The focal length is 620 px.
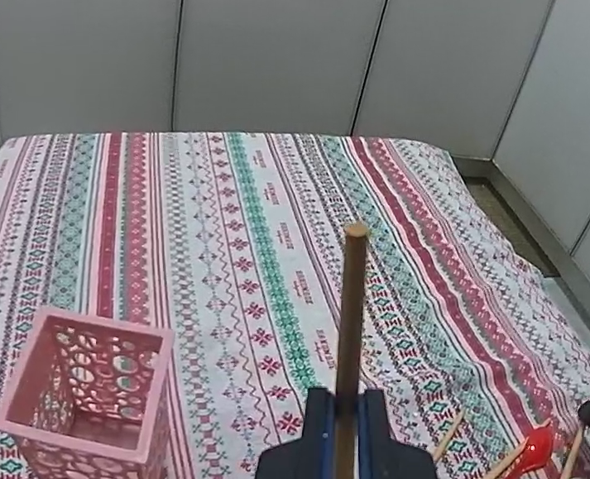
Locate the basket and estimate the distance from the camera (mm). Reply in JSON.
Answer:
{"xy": [87, 408], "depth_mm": 297}

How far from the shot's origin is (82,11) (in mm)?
823

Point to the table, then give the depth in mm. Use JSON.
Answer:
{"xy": [219, 217], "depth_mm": 509}

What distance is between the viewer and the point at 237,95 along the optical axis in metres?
1.018

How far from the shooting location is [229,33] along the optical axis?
3.061 ft

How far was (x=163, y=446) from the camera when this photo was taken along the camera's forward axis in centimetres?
27.9

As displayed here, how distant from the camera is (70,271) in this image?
0.416 meters

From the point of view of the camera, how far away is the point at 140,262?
0.441 meters

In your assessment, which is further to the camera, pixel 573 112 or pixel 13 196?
pixel 573 112

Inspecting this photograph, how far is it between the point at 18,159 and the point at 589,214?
1037mm

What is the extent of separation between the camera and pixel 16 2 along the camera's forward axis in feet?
2.521

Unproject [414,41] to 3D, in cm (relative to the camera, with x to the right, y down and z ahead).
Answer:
(24.4, -42.3, 103.5)

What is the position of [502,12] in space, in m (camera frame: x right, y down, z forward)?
(0.449, -0.519, 1.029)

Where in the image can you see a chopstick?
[349,318]

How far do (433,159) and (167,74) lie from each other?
0.544 meters

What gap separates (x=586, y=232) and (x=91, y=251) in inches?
38.20

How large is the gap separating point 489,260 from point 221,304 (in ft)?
0.956

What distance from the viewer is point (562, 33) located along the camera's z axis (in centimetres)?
102.2

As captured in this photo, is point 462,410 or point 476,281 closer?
point 462,410

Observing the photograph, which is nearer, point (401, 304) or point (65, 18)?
point (401, 304)
